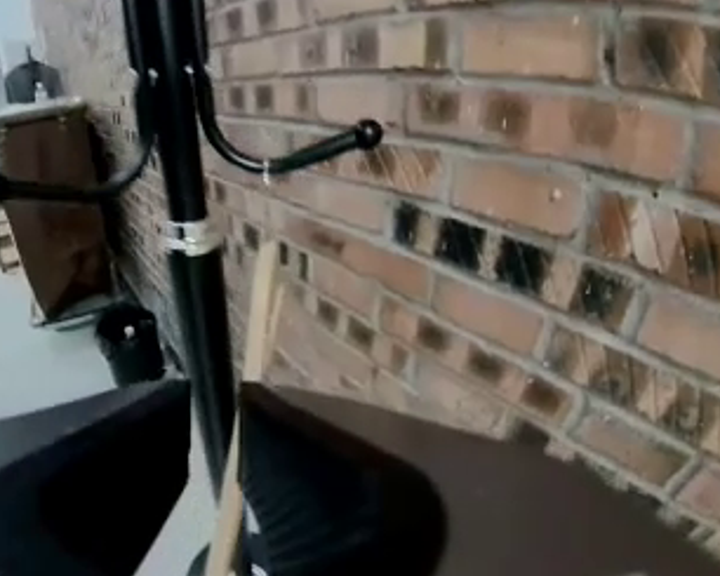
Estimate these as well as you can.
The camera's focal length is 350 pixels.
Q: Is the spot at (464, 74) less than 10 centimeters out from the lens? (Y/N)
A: N.
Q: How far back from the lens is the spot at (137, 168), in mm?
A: 190 millimeters.
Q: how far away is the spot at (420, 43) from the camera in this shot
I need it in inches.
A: 11.5 inches.
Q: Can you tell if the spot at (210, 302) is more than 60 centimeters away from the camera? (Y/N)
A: N.
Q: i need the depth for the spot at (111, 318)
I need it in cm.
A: 114.6 centimeters.
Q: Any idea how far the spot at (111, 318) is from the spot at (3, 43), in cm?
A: 397.0 centimeters.
